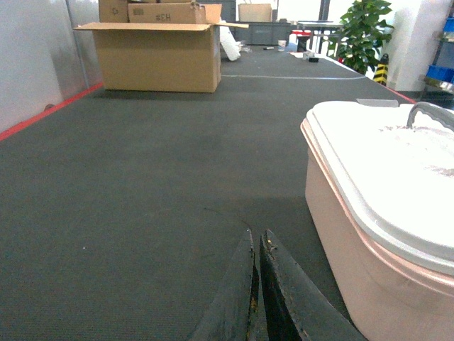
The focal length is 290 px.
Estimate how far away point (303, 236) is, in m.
0.421
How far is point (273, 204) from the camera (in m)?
0.493
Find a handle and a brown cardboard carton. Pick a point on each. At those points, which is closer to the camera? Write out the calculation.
Handle: at (438, 114), depth: about 30.5 cm
Brown cardboard carton: at (186, 12), depth: about 103.9 cm
Compare the depths: 30.5 < 103.9
Closer to the camera: handle
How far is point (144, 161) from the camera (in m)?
0.633
